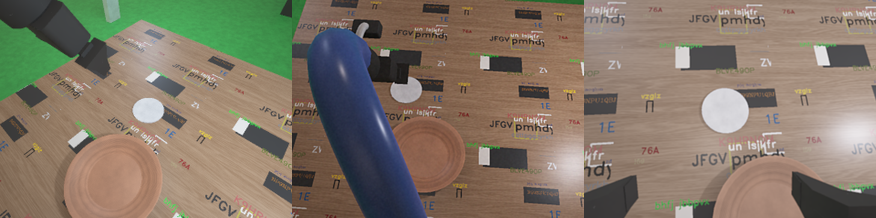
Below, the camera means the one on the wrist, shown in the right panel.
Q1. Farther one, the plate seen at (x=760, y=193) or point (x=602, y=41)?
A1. point (x=602, y=41)

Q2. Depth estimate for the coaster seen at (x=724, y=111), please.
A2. 37.5 centimeters

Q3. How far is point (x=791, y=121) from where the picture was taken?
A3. 38.7 centimeters

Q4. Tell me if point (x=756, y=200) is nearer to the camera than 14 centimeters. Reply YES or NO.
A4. NO

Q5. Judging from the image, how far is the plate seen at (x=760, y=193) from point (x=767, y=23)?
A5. 36.8 centimeters

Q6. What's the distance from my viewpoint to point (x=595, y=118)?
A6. 34.9 centimeters

